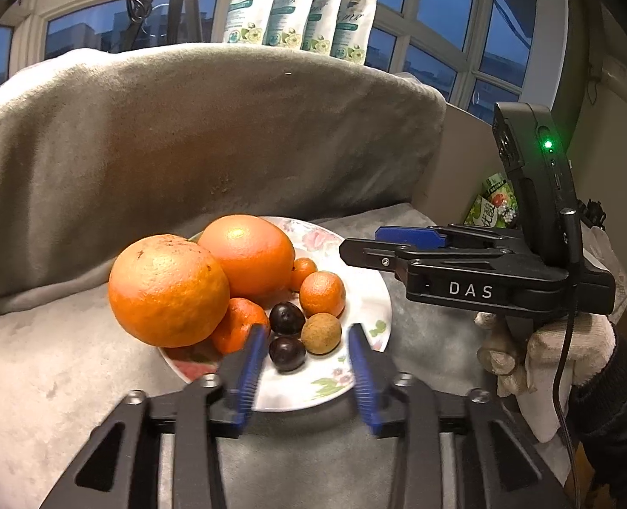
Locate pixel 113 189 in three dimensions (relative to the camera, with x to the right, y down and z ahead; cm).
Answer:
(-15.4, -5.2, 15.5)

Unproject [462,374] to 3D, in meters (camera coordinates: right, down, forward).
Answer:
(0.124, 0.098, 0.175)

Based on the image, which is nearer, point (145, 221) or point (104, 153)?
point (104, 153)

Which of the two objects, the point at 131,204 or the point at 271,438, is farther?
the point at 131,204

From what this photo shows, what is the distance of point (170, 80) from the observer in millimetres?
135

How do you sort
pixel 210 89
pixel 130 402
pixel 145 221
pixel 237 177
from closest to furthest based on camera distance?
pixel 130 402, pixel 210 89, pixel 145 221, pixel 237 177

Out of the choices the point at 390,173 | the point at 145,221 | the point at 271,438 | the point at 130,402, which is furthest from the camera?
the point at 390,173

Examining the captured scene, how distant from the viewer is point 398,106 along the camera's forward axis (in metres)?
0.268

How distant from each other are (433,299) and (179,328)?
0.120 metres

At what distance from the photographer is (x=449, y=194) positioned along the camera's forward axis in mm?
499

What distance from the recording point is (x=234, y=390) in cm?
7.2

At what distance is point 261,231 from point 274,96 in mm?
120

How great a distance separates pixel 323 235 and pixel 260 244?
3.32 inches

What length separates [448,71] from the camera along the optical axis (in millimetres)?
1214

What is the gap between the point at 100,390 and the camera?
0.115m

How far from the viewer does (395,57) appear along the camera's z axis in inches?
39.06

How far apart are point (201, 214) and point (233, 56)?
0.148 m

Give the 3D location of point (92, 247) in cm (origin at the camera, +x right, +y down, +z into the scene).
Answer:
(-19.6, -0.9, 17.1)

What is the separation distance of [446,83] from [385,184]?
159.6 cm

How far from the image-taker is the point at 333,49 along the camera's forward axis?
35.8cm

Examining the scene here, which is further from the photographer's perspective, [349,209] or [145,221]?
[349,209]

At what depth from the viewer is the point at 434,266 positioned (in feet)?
0.351

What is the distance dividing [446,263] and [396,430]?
76 millimetres
